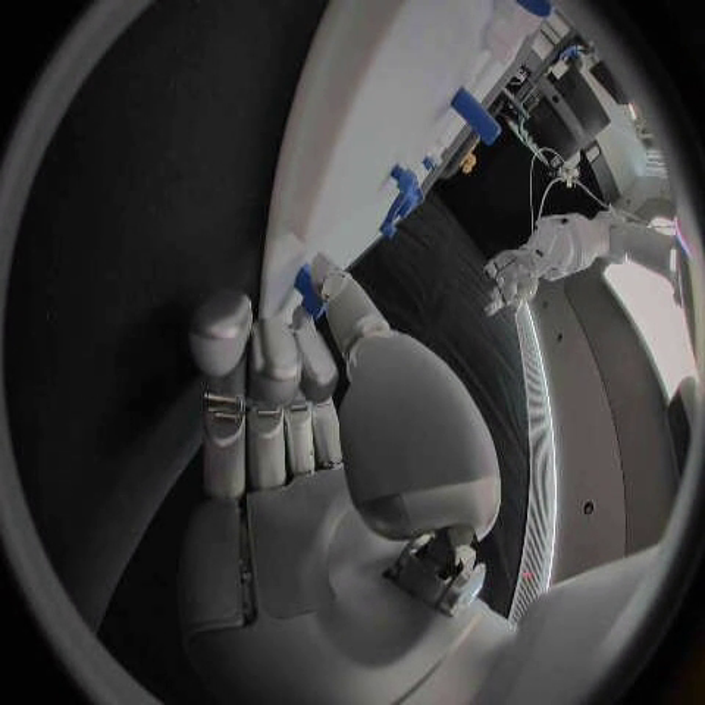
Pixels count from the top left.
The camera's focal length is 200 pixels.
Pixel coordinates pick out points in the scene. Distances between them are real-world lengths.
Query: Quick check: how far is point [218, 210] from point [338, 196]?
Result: roughly 45 mm
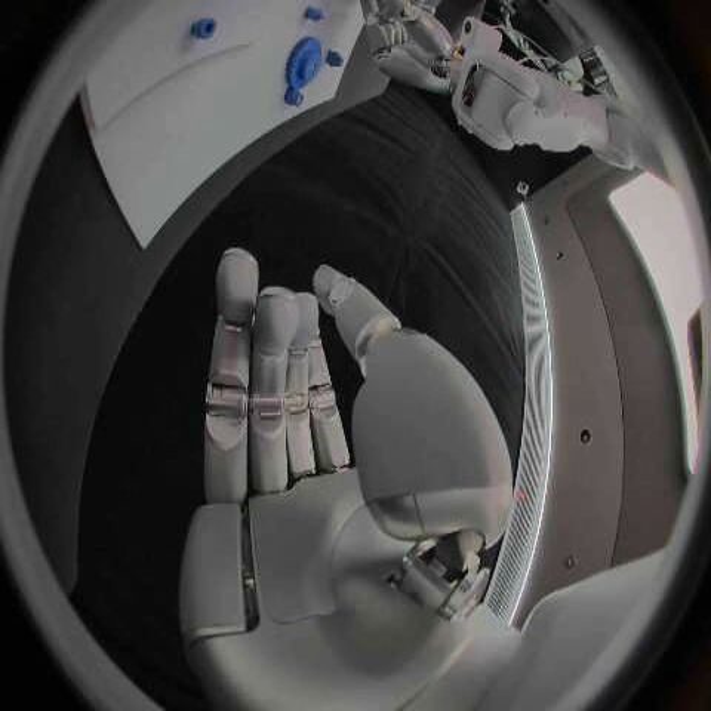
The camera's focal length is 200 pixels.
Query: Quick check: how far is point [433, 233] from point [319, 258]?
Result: roughly 727 mm
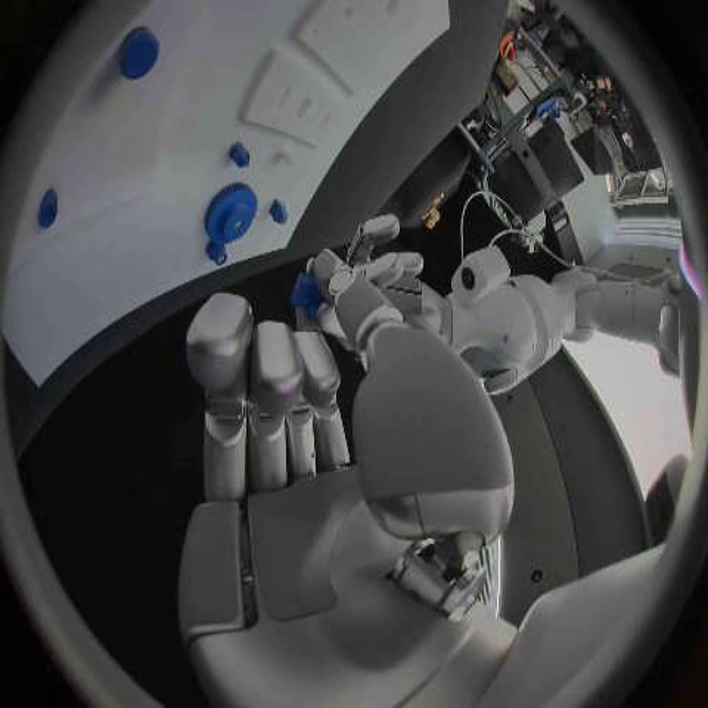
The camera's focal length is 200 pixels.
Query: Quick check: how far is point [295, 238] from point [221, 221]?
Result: roughly 211 mm
